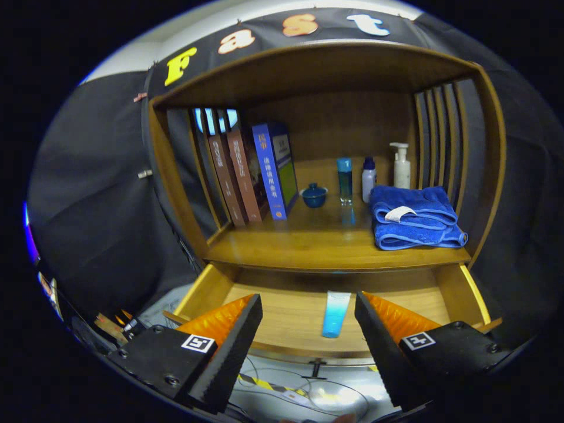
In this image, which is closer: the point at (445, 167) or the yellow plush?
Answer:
This photo doesn't show any yellow plush.
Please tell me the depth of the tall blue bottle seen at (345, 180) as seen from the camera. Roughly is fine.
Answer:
The camera's distance to the tall blue bottle seen at (345, 180) comes out to 0.47 metres.
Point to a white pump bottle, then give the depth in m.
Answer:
(402, 166), 0.41 metres
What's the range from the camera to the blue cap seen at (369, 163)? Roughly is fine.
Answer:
Looking through the camera, the blue cap seen at (369, 163) is about 0.45 metres away.
